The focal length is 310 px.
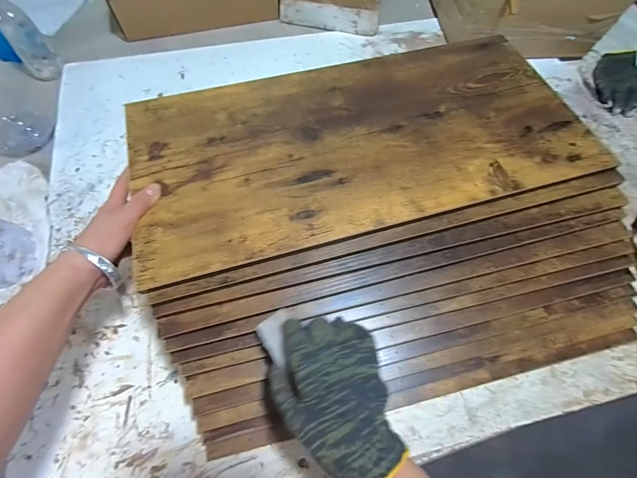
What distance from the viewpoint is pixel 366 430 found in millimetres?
261

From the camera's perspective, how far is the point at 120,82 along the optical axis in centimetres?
61.6

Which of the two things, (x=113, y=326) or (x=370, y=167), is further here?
(x=113, y=326)

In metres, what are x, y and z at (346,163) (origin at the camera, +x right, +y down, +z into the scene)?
(0.034, -0.093, 0.385)

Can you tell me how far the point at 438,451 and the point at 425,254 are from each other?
0.246 meters

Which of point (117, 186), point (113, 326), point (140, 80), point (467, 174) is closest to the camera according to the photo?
point (117, 186)

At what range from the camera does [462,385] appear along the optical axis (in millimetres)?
415

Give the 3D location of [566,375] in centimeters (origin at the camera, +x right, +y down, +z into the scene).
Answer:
(33.5, 18.6, 43.9)

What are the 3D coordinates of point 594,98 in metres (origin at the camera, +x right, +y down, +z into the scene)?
(0.598, -0.304, 0.706)

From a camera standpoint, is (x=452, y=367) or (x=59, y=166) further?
(x=59, y=166)

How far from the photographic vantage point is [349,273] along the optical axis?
360mm

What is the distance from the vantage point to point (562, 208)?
1.336ft

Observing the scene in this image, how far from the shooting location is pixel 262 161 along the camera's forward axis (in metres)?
0.381

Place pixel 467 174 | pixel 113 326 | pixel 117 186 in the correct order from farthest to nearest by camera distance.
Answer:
pixel 113 326 → pixel 467 174 → pixel 117 186

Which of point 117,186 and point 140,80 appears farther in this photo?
point 140,80

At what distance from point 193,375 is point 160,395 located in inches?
3.75

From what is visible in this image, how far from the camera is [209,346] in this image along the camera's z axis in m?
0.340

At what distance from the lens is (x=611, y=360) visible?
44.8cm

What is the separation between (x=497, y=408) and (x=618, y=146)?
56.5cm

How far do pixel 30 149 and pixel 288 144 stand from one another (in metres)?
0.517

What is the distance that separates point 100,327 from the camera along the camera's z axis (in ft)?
1.390

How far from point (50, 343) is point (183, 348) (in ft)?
0.384

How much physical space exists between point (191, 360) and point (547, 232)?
455mm
